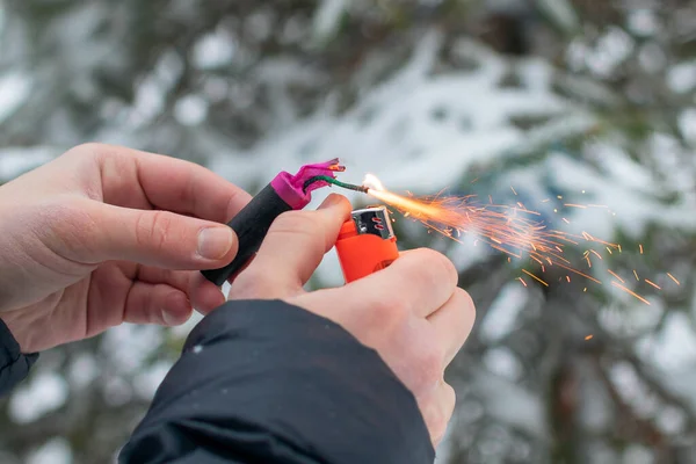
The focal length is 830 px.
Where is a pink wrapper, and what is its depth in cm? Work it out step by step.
Position in the image: (298, 181)
Edges: (278, 195), (338, 164)
Apparent size = sqrt((338 - 278)^2 + (195 - 164)^2) = 68 px
Physical size: about 3.0 cm
Distance = focal length * physical size / apparent size = 830 * 3.0 / 68 = 36.6 cm
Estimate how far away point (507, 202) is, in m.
0.501
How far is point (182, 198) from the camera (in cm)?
47.1
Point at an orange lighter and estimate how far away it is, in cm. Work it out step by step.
Position in the image: (367, 243)
Edges: (349, 282), (381, 207)
Apparent size = sqrt((381 - 349)^2 + (282 - 207)^2) = 82 px
Physical size: about 3.6 cm
Distance = focal length * physical size / apparent size = 830 * 3.6 / 82 = 36.4 cm
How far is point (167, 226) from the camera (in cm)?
37.3
